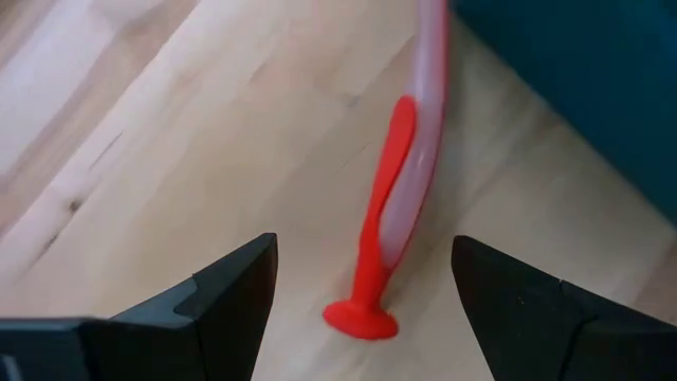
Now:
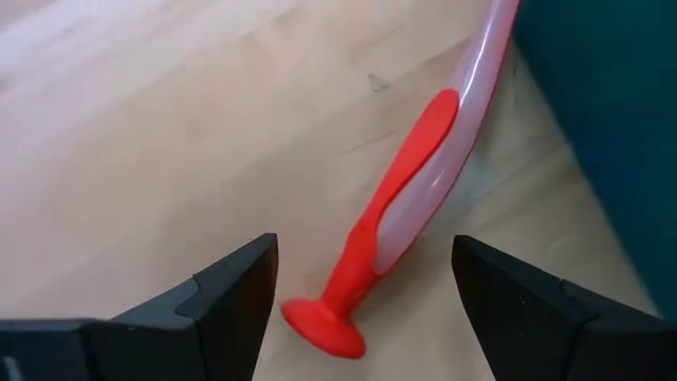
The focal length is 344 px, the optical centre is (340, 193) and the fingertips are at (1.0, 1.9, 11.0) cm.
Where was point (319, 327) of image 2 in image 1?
[354, 321]
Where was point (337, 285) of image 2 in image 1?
[360, 284]
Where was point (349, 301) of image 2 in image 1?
[373, 295]
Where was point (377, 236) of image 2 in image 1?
[379, 237]
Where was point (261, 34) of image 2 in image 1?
[244, 94]
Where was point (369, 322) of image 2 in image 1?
[398, 304]
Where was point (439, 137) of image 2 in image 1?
[407, 139]
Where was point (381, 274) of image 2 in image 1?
[392, 266]
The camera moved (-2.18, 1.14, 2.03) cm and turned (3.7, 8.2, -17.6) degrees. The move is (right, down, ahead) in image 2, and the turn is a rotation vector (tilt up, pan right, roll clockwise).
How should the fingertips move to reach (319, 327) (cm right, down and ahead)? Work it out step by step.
Match in image 1: (354, 321)
Lens distortion: small
Without the rotation = (354, 321) rotated by (-3.7, -8.2, 17.6) degrees = (261, 339)
Shift in x = 261 - 319 = -58 px
Pixels from centre = 261 - 340 = -79 px
Depth = (focal length * move right - pixels from centre * move ahead) / shift = (344 * (-2.18) - (-79) * 2.03) / (-58) = (-749.92 - (-160.37)) / (-58) = -589.55 / (-58) = 10.2 cm
Right of the camera = (x - centre x) * depth / focal length = (319 - 340) * 10.2 / 344 = -0.6 cm
Down from the camera = (y - centre y) * depth / focal length = (327 - 193) * 10.2 / 344 = 4.0 cm
Offset = (right, down, depth) - fingertips = (-0.6, 4.0, 10.2) - (1.0, 1.9, 11.0) = (-1.6, 2.1, -0.8) cm
If I closed now, would that point be between the fingertips? maybe
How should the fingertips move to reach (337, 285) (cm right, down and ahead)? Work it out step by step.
Match in image 1: (360, 284)
Lens distortion: small
Without the rotation = (360, 284) rotated by (-3.7, -8.2, 17.6) degrees = (279, 303)
Shift in x = 279 - 337 = -58 px
Pixels from centre = 279 - 340 = -61 px
Depth = (focal length * move right - pixels from centre * move ahead) / shift = (344 * (-2.18) - (-61) * 2.03) / (-58) = (-749.92 - (-123.83)) / (-58) = -626.09 / (-58) = 10.8 cm
Right of the camera = (x - centre x) * depth / focal length = (337 - 340) * 10.8 / 344 = -0.1 cm
Down from the camera = (y - centre y) * depth / focal length = (285 - 193) * 10.8 / 344 = 2.9 cm
Offset = (right, down, depth) - fingertips = (-0.1, 2.9, 10.8) - (1.0, 1.9, 11.0) = (-1.1, 1.0, -0.2) cm
If I closed now, would that point be between the fingertips? yes
